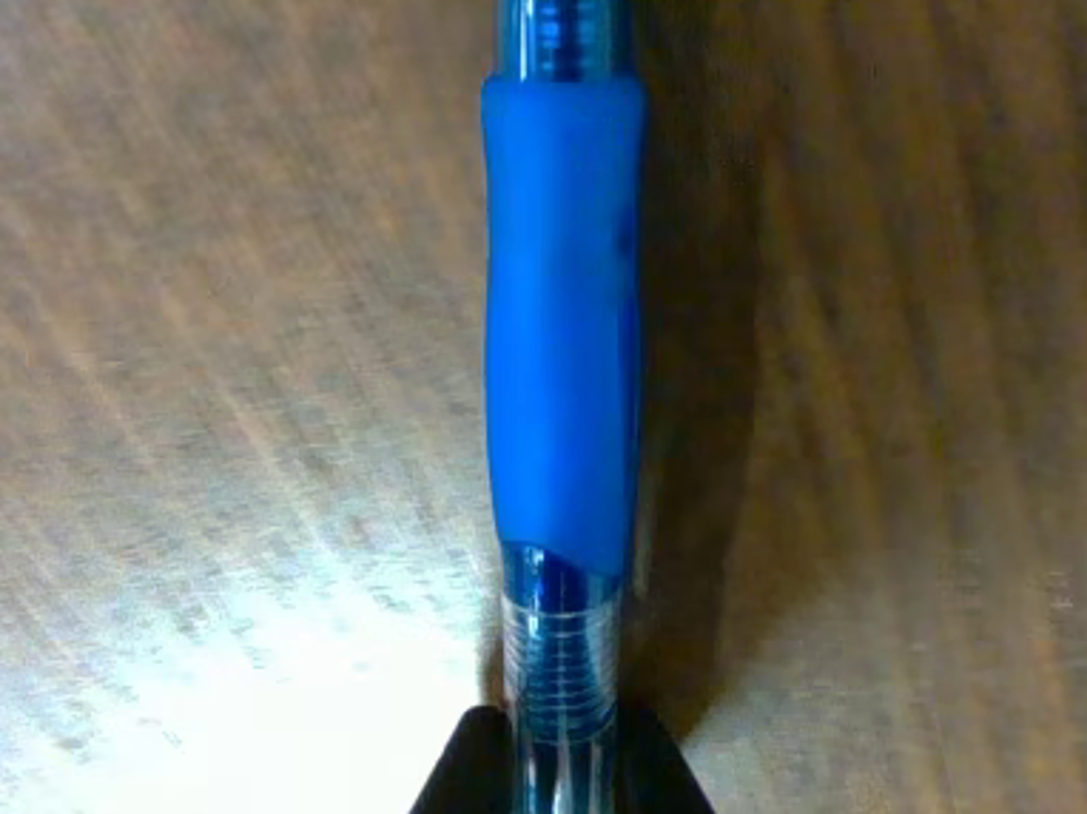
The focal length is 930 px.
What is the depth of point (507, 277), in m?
0.069
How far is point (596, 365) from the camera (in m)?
0.071
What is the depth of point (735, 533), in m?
0.085
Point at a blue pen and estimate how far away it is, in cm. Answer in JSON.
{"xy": [561, 92], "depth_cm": 6.3}
